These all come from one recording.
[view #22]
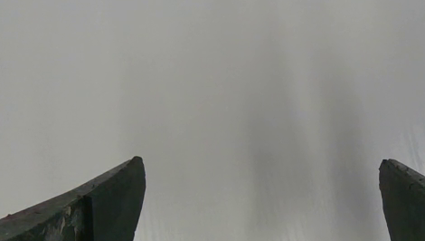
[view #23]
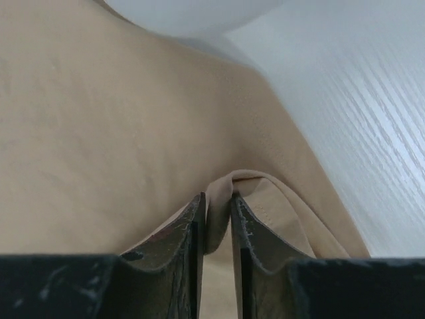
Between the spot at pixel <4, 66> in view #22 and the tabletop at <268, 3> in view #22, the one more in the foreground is the tabletop at <268, 3> in view #22.
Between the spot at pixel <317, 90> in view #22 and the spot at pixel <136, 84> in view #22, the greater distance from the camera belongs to the spot at pixel <136, 84> in view #22.
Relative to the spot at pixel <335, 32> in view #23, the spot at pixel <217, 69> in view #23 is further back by 2.4 centimeters.
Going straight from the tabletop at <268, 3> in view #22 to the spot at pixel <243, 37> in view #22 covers 2.9 centimeters.
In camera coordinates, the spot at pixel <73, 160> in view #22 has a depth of 29.8 centimeters.
